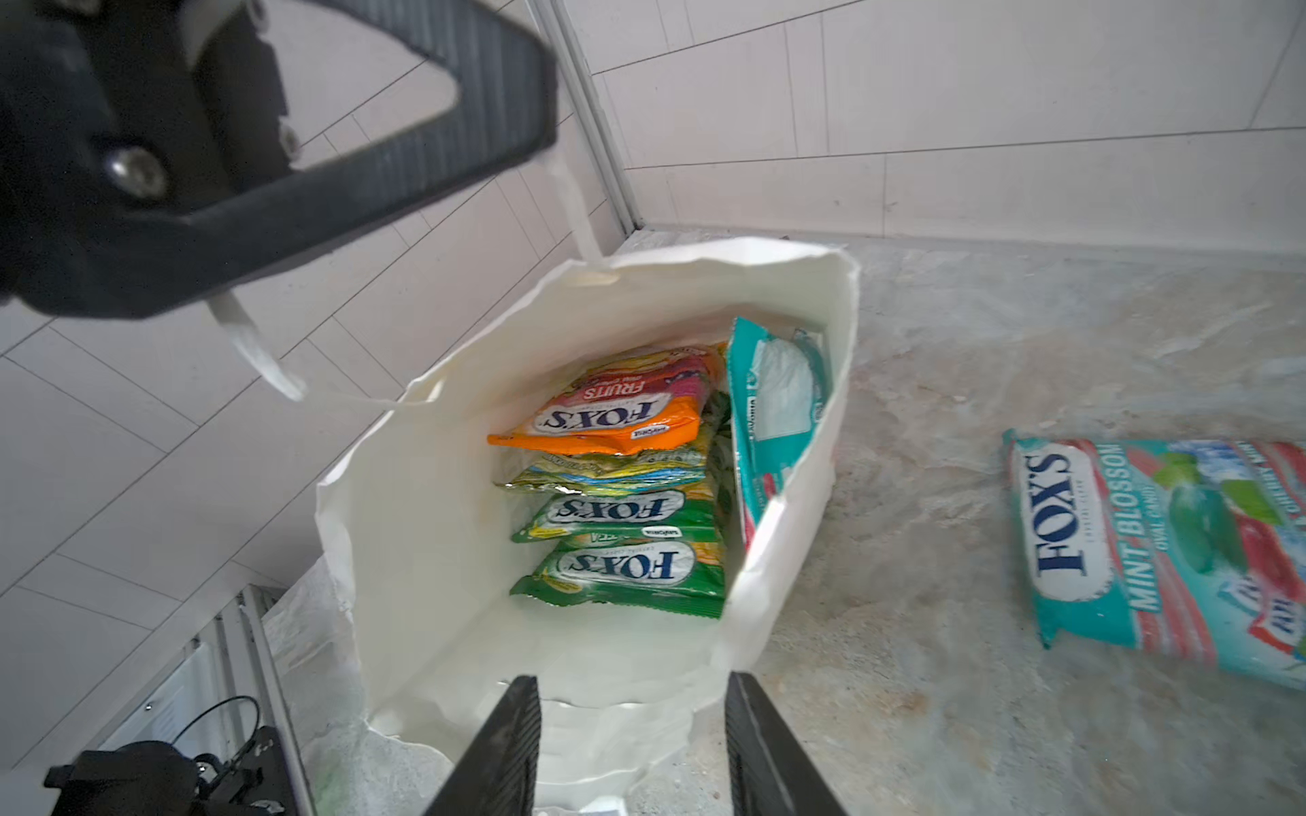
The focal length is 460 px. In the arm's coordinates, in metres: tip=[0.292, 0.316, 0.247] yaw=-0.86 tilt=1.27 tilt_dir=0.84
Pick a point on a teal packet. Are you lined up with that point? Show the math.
Teal packet: pixel (771, 417)
Where the gripper would land, going straight down: below the picture
Gap right in the picture ≈ 0.049 m
Gap up in the picture ≈ 0.150 m
Picture right, in the arm's axes = (cos(yaw), sin(yaw)) = (cos(-0.86), sin(-0.86)) = (0.652, -0.758)
Picture up, in the arm's axes = (-sin(yaw), cos(yaw)) = (0.758, 0.652)
Move = gap right * picture right + gap up * picture up = 0.049 * (0.652, -0.758) + 0.150 * (0.758, 0.652) = (0.146, 0.061) m
Target = tip + move = (0.292, 0.316) + (0.146, 0.061) = (0.438, 0.377) m
Length of the move = sqrt(0.146^2 + 0.061^2) = 0.158 m
Lined up (within 0.02 m)? 0.158 >= 0.02, so no
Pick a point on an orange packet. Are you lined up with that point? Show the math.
Orange packet: pixel (621, 417)
Where the gripper would land, going straight down: below the picture
Gap right in the picture ≈ -0.032 m
Gap up in the picture ≈ 0.169 m
Picture right, in the arm's axes = (cos(yaw), sin(yaw)) = (cos(-0.86), sin(-0.86)) = (0.652, -0.758)
Picture up, in the arm's axes = (-sin(yaw), cos(yaw)) = (0.758, 0.652)
Move = gap right * picture right + gap up * picture up = -0.032 * (0.652, -0.758) + 0.169 * (0.758, 0.652) = (0.107, 0.134) m
Target = tip + move = (0.292, 0.316) + (0.107, 0.134) = (0.399, 0.450) m
Length of the move = sqrt(0.107^2 + 0.134^2) = 0.171 m
Lined up (within 0.02 m)? 0.171 >= 0.02, so no
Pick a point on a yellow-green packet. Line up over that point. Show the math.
Yellow-green packet: pixel (607, 474)
Where the gripper would land, going straight down: below the picture
Gap right in the picture ≈ -0.049 m
Gap up in the picture ≈ 0.147 m
Picture right, in the arm's axes = (cos(yaw), sin(yaw)) = (cos(-0.86), sin(-0.86)) = (0.652, -0.758)
Picture up, in the arm's axes = (-sin(yaw), cos(yaw)) = (0.758, 0.652)
Move = gap right * picture right + gap up * picture up = -0.049 * (0.652, -0.758) + 0.147 * (0.758, 0.652) = (0.079, 0.133) m
Target = tip + move = (0.292, 0.316) + (0.079, 0.133) = (0.371, 0.449) m
Length of the move = sqrt(0.079^2 + 0.133^2) = 0.155 m
Already lined up (within 0.02 m)? 0.155 >= 0.02, so no
